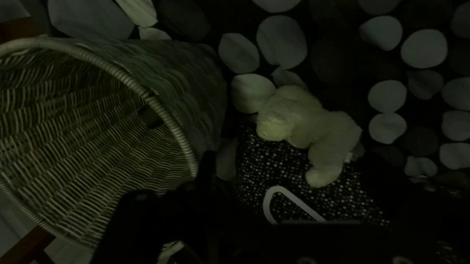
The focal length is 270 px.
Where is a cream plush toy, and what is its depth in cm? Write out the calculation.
Position in the image: (308, 128)
Endpoints: (272, 95), (343, 163)
Apparent size = sqrt((343 - 272)^2 + (163 - 95)^2) = 98 px
True size ≈ 15.4 cm
Depth = focal length * true size / apparent size = 270 * 15.4 / 98 = 42.4 cm
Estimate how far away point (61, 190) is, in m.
0.385
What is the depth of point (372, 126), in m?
0.441
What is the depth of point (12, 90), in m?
0.319
